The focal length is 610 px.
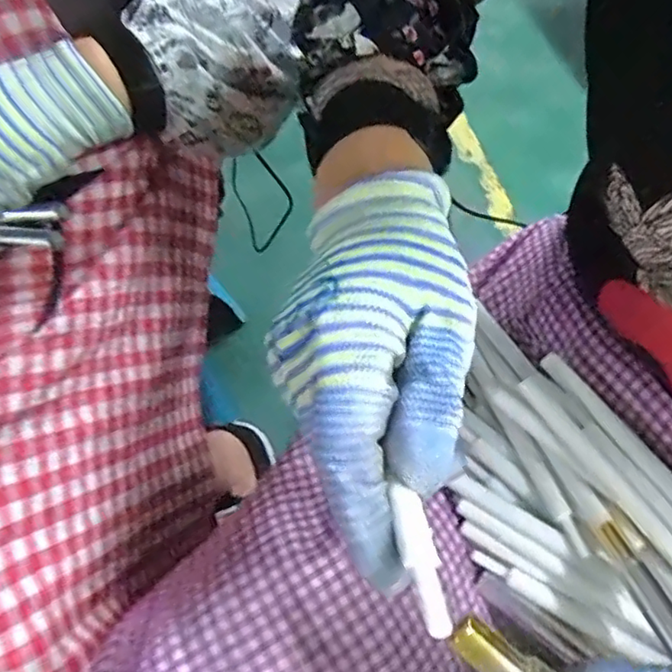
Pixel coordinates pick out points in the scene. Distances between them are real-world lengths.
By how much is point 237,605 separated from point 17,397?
0.679 feet

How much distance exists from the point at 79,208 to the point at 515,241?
1.051 ft

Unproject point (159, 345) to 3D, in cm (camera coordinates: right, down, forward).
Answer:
(-14.1, 0.7, 50.8)

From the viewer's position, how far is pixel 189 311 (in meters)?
0.549

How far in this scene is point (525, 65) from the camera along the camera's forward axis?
87.0 centimetres

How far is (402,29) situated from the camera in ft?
0.896

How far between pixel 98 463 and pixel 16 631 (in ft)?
0.364

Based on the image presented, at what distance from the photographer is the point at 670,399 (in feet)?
0.931

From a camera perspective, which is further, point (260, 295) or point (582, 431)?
point (260, 295)

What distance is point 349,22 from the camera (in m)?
0.272

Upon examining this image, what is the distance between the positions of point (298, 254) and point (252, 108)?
0.407 metres

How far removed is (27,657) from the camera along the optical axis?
377 millimetres

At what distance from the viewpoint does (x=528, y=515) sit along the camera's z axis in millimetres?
310

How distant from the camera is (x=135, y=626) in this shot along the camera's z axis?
0.964 ft

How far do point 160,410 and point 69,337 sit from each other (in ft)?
0.399

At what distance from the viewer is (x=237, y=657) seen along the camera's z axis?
0.258 m

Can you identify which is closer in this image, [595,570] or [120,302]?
[595,570]

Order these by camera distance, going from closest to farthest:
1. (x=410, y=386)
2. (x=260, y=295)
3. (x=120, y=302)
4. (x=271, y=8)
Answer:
(x=410, y=386) → (x=271, y=8) → (x=120, y=302) → (x=260, y=295)

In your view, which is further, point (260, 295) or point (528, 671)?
point (260, 295)

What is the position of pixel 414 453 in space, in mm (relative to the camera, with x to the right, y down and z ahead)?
(25, 37, 195)

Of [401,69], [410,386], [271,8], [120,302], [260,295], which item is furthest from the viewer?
[260,295]

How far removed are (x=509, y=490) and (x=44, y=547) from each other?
291 mm

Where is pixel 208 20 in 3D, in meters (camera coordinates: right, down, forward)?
(-0.080, -0.200, 0.390)
